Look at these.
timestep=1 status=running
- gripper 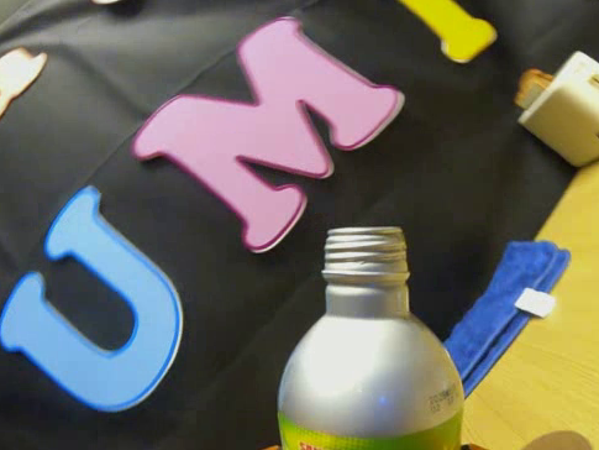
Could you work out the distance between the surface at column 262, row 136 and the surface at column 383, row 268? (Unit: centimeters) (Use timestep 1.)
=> I get 57.0 centimeters.
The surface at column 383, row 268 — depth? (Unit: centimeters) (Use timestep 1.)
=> Depth: 10.7 centimeters.
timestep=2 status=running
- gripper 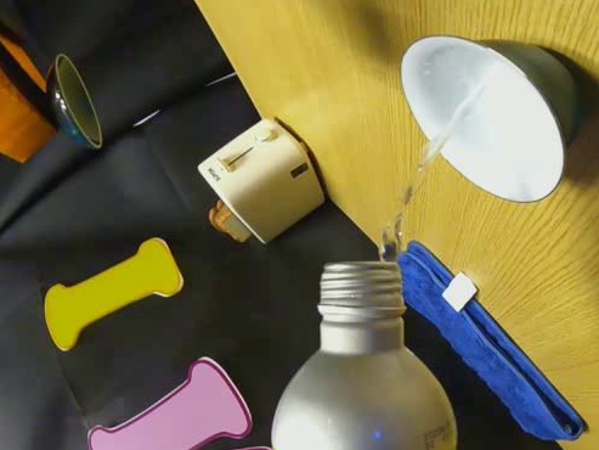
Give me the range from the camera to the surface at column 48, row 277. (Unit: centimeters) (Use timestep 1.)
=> Somewhere near 59.8 centimeters.
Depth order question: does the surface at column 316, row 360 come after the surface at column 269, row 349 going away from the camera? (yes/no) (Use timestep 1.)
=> No
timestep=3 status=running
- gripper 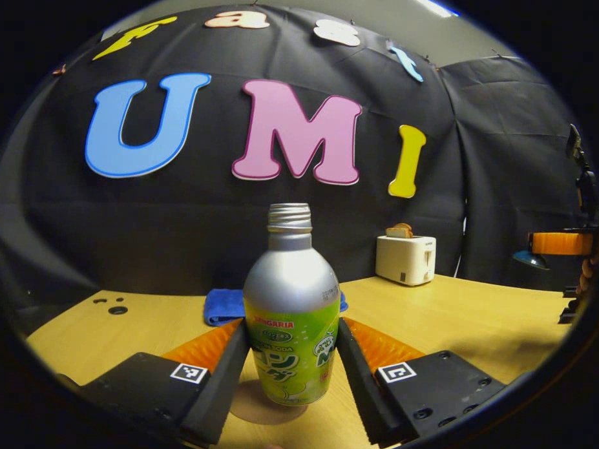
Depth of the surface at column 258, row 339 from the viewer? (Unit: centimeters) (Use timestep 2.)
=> Looks like 63.4 centimeters.
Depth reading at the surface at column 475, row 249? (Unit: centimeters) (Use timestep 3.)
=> About 49.4 centimeters.
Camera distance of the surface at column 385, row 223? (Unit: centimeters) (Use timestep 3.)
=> It's about 55.1 centimeters away.
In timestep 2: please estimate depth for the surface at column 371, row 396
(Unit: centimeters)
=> The depth is 9.1 centimeters.
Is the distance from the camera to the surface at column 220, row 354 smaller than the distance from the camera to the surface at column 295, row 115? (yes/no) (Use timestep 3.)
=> Yes
